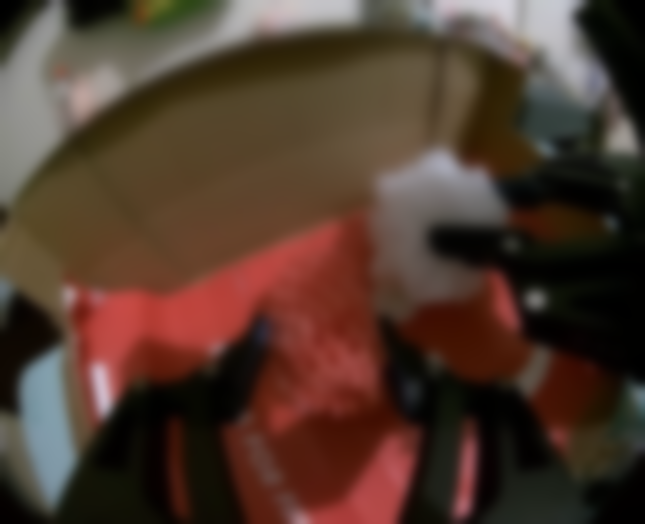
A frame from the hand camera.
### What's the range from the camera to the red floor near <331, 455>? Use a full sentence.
The scene depth at the red floor near <331, 455> is 10.7 cm.

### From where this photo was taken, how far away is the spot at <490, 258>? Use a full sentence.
The distance between the lens and the spot at <490, 258> is 7.7 cm.

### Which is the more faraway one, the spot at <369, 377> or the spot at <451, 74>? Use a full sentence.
As for the spot at <369, 377> and the spot at <451, 74>, the farther away is the spot at <451, 74>.

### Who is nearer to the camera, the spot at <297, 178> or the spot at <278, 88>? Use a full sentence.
In the depth comparison of the spot at <297, 178> and the spot at <278, 88>, the closer one is the spot at <278, 88>.

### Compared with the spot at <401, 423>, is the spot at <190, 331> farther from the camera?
yes

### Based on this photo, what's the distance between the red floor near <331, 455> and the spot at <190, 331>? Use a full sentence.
The distance of the red floor near <331, 455> from the spot at <190, 331> is about 12.3 cm.

